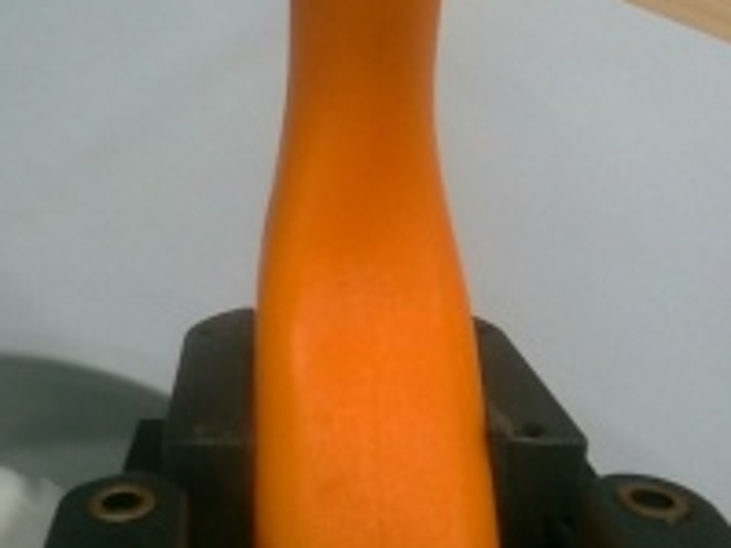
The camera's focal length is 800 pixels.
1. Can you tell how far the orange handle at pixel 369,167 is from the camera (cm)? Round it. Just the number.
9
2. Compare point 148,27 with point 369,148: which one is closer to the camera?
point 369,148
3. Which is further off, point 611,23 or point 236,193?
point 611,23
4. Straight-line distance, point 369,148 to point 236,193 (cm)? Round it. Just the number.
20
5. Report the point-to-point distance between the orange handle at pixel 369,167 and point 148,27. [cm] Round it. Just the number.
29
